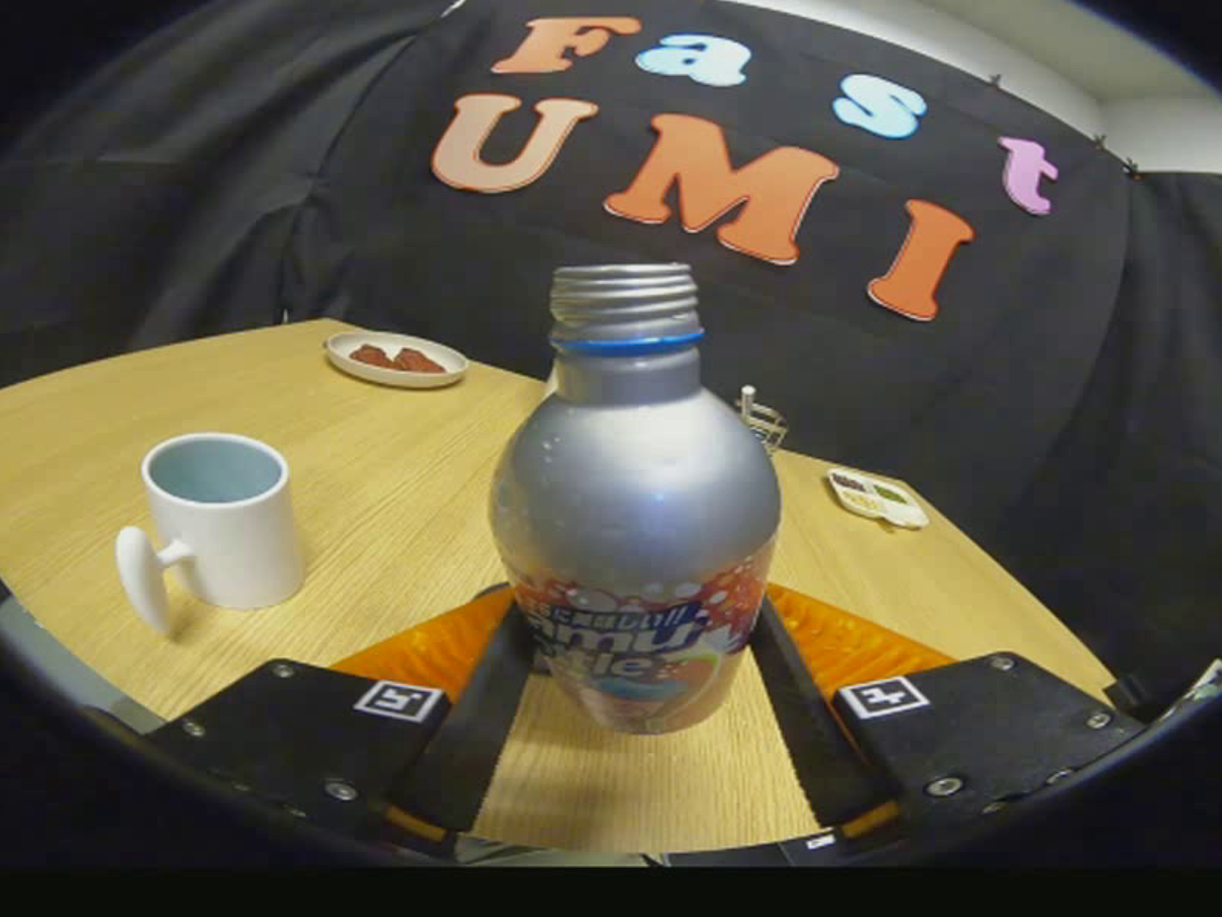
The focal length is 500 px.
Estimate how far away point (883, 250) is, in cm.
76.0
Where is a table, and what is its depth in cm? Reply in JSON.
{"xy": [398, 474], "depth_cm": 40.9}
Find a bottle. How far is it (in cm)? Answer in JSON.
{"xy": [634, 519], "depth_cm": 8.9}
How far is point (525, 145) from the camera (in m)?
0.800
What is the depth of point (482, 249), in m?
0.866
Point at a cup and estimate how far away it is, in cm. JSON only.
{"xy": [219, 519], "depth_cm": 15.2}
